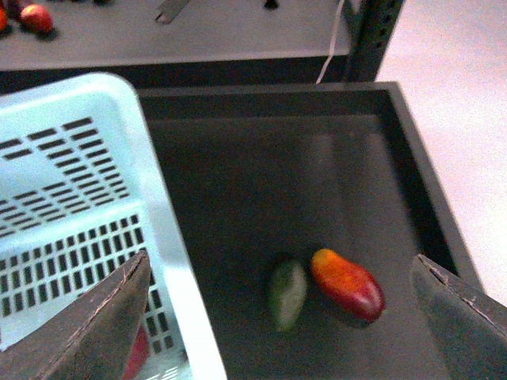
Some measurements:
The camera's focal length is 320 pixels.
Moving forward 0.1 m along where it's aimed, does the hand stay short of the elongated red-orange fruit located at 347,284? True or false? true
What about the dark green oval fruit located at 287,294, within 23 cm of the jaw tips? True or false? false
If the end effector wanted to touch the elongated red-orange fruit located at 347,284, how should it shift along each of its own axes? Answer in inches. 4.9 in right, 10.6 in down, 9.8 in forward
